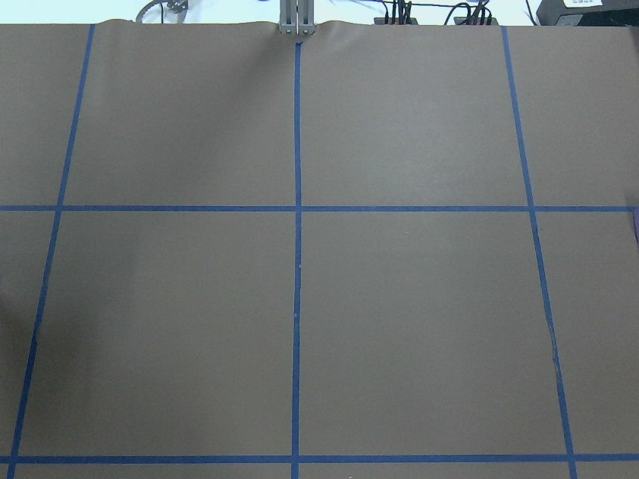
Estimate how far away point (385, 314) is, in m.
0.839
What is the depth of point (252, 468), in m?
0.757
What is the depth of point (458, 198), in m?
0.909
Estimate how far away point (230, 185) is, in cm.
91.8
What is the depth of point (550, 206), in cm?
90.3
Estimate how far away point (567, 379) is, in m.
0.800
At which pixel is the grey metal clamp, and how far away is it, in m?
(179, 7), 1.183 m
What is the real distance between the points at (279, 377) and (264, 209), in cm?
28.4
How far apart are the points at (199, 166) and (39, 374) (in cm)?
42.1
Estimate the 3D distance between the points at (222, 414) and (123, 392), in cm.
15.2
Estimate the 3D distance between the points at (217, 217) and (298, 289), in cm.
18.6
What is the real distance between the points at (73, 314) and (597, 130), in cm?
96.2
